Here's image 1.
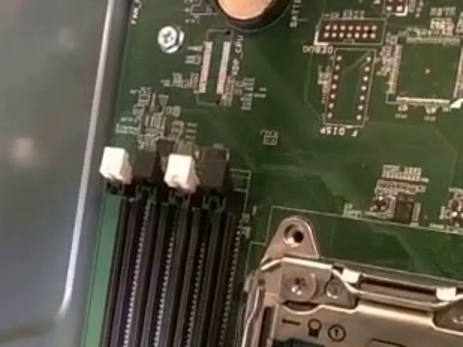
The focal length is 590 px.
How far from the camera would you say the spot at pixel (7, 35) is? 5.6 inches
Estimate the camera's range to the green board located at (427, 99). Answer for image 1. 6.1 inches
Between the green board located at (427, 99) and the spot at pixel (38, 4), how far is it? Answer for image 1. 4.0 inches
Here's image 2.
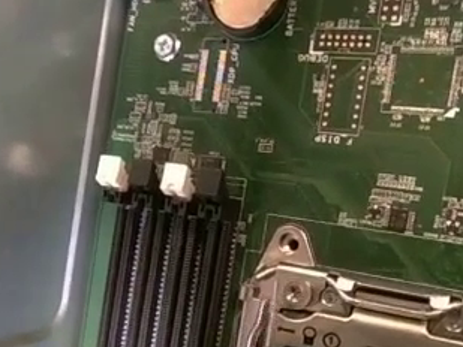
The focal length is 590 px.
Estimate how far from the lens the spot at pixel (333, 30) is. 6.5 inches
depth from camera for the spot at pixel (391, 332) 5.7 inches
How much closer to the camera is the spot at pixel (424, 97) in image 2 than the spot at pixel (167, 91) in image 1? 0.9 inches
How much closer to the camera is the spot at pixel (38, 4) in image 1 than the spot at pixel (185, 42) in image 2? 1.0 inches
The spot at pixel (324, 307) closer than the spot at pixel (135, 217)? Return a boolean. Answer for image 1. True
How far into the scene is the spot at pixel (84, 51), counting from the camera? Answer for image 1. 6.8 inches
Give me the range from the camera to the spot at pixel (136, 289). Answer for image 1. 6.7 inches
